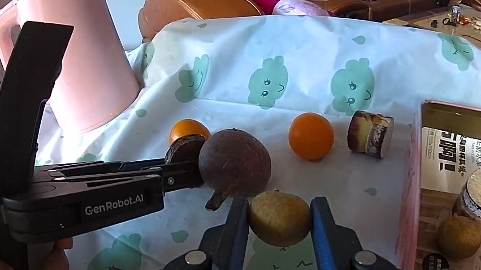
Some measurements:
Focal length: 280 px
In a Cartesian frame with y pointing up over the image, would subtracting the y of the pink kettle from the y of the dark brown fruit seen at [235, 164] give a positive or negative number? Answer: Negative.
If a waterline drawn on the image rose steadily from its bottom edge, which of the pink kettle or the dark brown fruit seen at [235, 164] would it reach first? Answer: The dark brown fruit.
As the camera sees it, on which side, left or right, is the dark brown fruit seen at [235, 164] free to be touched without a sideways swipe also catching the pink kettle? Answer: Right.
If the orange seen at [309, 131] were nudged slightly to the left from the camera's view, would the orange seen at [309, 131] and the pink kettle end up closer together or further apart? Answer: Closer together.
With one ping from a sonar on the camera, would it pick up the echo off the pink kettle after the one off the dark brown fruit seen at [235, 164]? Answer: Yes.
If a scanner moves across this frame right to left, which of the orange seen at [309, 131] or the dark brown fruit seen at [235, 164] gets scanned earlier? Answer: The orange.
